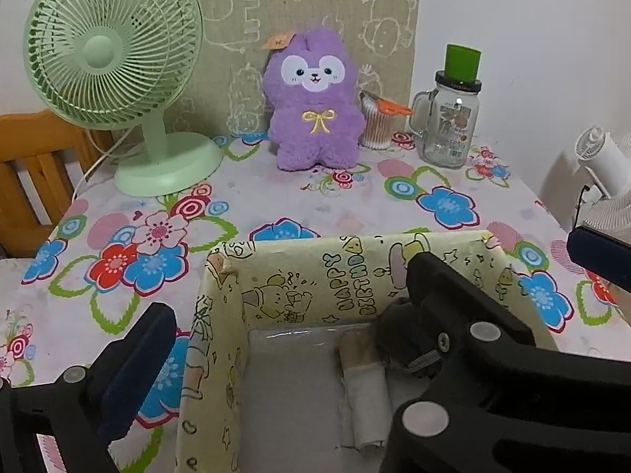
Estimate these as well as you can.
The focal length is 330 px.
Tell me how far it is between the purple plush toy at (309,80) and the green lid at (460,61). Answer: 21.7 cm
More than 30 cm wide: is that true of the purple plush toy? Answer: no
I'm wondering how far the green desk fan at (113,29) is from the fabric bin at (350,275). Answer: 31.4 cm
